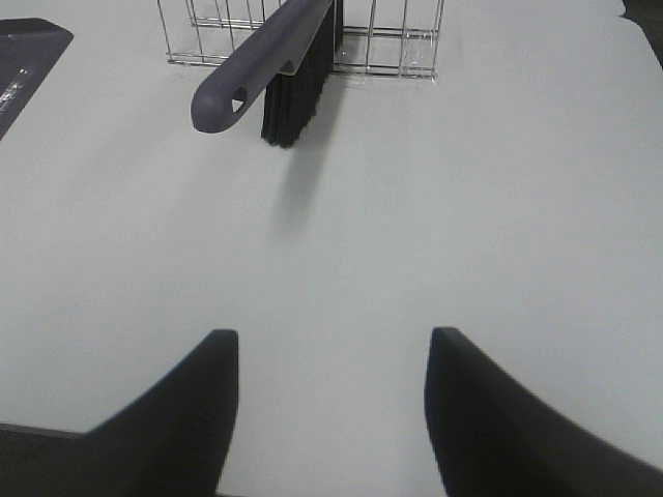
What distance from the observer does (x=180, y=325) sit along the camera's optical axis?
15.14 inches

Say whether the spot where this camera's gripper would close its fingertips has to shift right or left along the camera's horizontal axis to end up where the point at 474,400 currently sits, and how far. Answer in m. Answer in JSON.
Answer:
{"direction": "right", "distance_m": 0.024}

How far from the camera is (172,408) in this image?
82 millimetres

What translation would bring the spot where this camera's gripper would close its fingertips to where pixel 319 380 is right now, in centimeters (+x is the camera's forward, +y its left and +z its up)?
(23.9, 0.9, -7.2)

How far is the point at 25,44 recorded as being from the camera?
0.608 m

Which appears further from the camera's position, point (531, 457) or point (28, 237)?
point (28, 237)

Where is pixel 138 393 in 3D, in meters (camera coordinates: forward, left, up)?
(0.353, 0.131, -0.111)

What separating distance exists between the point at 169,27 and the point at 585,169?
0.498 meters

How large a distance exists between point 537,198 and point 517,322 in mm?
132

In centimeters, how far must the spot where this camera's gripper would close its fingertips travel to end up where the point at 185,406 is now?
4.5

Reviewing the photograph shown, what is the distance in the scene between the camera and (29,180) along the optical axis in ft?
1.557

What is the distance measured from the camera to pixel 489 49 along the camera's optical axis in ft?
2.002

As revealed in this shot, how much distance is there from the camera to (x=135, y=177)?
0.478 m

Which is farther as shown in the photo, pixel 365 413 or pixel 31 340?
pixel 31 340

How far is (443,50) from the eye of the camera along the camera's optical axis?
1.997ft

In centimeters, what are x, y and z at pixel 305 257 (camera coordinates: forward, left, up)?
(42.3, 2.2, -2.2)

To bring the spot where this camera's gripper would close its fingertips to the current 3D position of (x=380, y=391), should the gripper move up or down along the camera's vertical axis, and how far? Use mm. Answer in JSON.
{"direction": "down", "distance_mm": 79}

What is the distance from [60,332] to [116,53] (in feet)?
1.174

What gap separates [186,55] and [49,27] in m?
0.182

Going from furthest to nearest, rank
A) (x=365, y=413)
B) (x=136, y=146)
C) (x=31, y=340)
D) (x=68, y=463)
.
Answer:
(x=136, y=146) → (x=31, y=340) → (x=365, y=413) → (x=68, y=463)

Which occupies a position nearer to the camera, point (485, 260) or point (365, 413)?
point (365, 413)

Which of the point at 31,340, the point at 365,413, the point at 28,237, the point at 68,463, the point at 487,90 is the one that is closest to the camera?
the point at 68,463

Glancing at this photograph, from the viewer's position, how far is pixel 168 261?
0.419 metres

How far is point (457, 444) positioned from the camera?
99 mm

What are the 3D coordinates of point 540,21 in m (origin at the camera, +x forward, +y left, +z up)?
(0.647, -0.258, 0.259)

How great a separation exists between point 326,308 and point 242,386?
0.084 meters

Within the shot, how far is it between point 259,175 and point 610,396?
32.9cm
